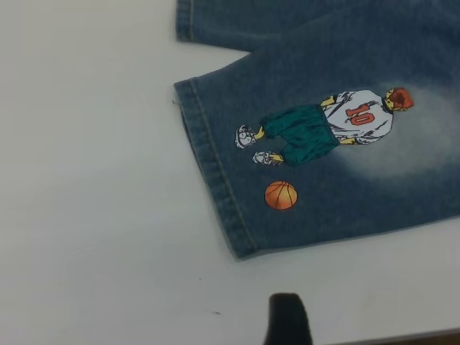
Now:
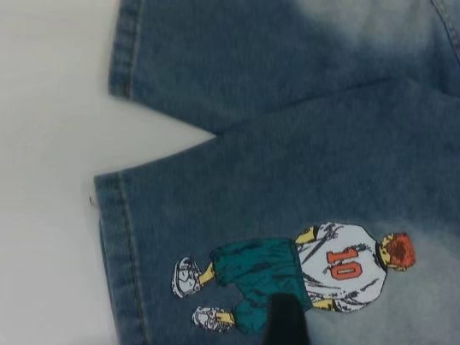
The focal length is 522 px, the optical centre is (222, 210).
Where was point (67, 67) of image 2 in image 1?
[150, 26]
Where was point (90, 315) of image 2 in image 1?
[185, 153]
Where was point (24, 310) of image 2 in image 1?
[146, 155]
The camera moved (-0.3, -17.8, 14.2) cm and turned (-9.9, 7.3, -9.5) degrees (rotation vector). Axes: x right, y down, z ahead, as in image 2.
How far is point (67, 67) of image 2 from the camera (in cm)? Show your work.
Match in image 1: (150, 26)
Lens distortion: small
With the camera's turn undone = (150, 26) rotated by (9.9, -7.3, 9.5) degrees = (115, -105)
Disparity in y = -105 - 67 = -172 px
Pixels from centre = -105 - 210 = -315 px
Depth = (focal length · move down - pixels from centre · move ahead) / disparity = (522 · (-17.8) - (-315) · 14.2) / (-172) = (-9291.6 - (-4473)) / (-172) = -4818.6 / (-172) = 28.0 cm
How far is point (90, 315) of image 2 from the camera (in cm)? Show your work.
Match in image 1: (185, 153)
Lens distortion: small
With the camera's turn undone = (185, 153) rotated by (9.9, -7.3, 9.5) degrees = (133, 46)
Disparity in y = 46 - 315 = -269 px
Pixels from centre = 46 - 210 = -164 px
Depth = (focal length · move down - pixels from centre · move ahead) / disparity = (522 · (-17.8) - (-164) · 14.2) / (-269) = (-9291.6 - (-2328.8)) / (-269) = -6962.8 / (-269) = 25.9 cm
